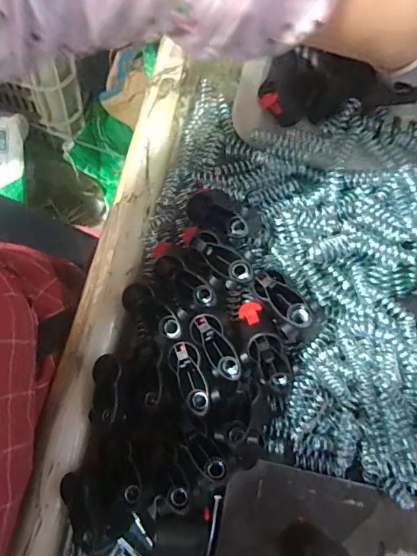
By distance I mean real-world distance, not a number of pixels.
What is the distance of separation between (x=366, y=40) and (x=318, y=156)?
0.629 ft

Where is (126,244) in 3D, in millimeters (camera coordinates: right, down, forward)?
(-80, -29, 428)

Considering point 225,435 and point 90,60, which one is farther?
point 90,60

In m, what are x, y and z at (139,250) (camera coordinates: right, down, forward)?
(-0.068, -0.023, 0.428)

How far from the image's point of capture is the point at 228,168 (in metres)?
0.488

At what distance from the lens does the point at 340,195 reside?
481 millimetres

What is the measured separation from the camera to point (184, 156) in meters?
0.484

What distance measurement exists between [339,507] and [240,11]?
0.378 metres

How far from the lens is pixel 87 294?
43.1 centimetres

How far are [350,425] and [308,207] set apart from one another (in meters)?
0.213

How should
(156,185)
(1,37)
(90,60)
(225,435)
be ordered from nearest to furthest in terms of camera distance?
(1,37) → (225,435) → (156,185) → (90,60)

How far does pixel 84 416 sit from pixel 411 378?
28.4 centimetres

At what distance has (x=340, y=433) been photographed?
0.400 metres

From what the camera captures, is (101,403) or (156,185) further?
(156,185)

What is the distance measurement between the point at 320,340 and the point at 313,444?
0.092 metres

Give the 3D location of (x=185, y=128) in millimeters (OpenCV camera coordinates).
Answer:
(-28, -154, 495)

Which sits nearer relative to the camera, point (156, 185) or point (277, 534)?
point (277, 534)

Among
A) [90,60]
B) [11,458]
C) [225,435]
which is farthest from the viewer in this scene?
[90,60]

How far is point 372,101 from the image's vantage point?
0.494 meters

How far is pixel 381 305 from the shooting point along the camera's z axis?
1.443 feet

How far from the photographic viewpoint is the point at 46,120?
0.813 m

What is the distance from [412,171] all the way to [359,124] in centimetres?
7.1

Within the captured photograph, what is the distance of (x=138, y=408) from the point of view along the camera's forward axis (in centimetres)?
36.8
